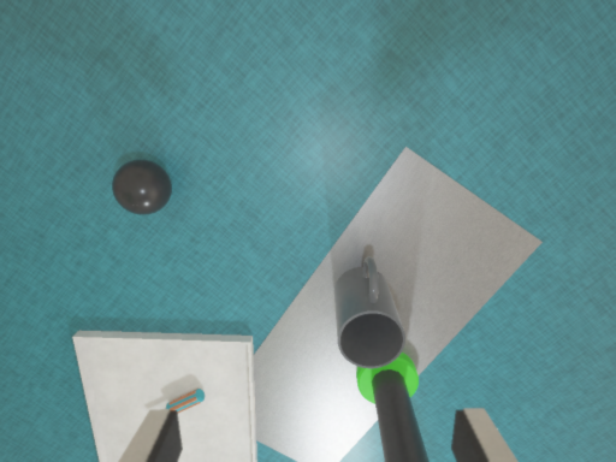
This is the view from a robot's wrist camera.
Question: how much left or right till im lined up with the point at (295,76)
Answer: Left: 22 mm.

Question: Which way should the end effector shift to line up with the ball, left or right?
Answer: Left.

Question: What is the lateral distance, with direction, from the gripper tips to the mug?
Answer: Right: 77 mm.

